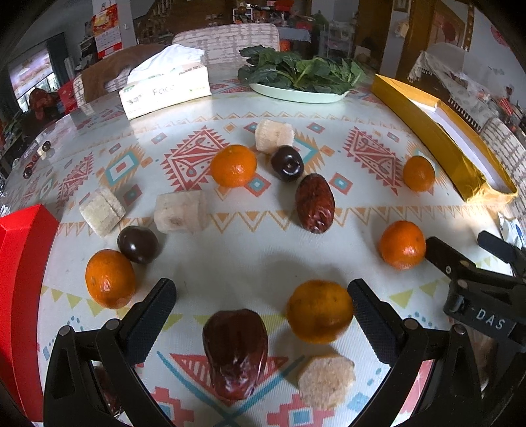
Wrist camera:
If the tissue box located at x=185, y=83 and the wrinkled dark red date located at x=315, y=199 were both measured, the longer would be the tissue box.
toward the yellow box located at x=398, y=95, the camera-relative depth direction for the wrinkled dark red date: farther
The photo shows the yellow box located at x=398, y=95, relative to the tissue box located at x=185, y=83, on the right.
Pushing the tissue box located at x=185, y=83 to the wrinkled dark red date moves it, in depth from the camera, closer
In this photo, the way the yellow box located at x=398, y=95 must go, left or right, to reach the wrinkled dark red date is left.
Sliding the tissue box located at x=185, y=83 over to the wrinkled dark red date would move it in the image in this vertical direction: down.
